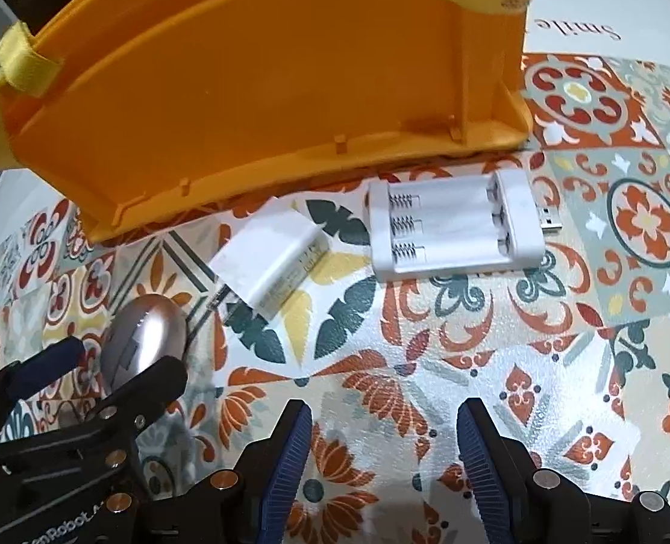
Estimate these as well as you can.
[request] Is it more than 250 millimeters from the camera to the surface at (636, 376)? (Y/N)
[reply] N
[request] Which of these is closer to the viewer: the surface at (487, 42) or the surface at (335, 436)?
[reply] the surface at (487, 42)
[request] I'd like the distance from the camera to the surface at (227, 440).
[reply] approximately 157 millimeters
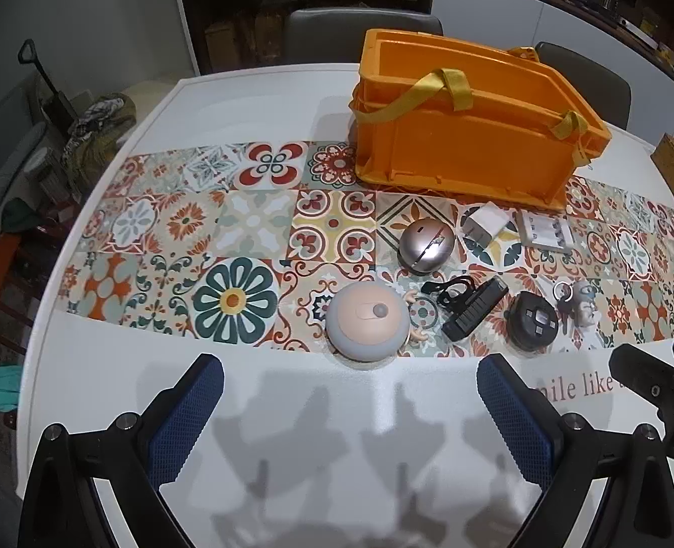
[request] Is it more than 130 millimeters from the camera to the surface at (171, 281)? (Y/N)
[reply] Y
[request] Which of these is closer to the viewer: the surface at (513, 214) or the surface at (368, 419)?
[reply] the surface at (368, 419)
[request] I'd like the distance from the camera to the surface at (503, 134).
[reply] approximately 261 millimeters
